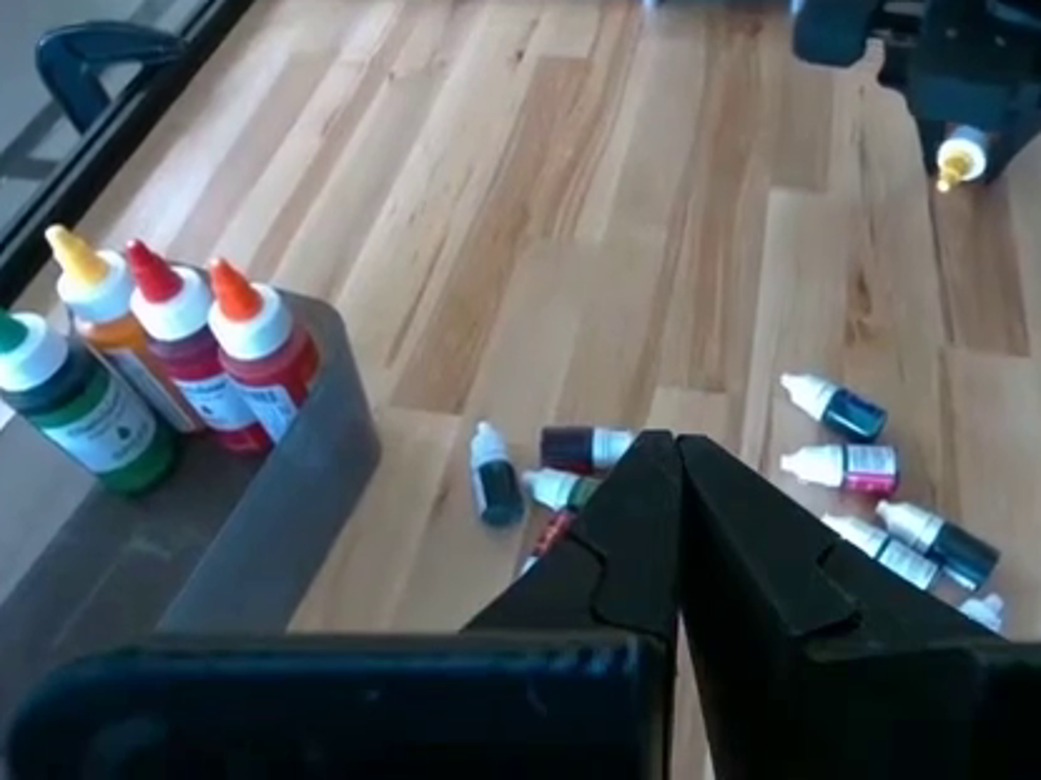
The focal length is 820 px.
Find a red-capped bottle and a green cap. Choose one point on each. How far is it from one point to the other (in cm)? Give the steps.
Red-capped bottle: pixel (269, 352), depth ≈ 30.9 cm
Green cap: pixel (1, 332), depth ≈ 29.5 cm
Offset in the image plane ≈ 9.4 cm
Depth offset = 30.9 − 29.5 = 1.4 cm
Straight-line distance = √(offset in the image plane² + depth offset²) = √(9.4² + 1.4²) = 9.5 cm
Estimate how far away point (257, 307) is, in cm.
30.1
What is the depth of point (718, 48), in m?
0.56
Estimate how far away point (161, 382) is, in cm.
34.8
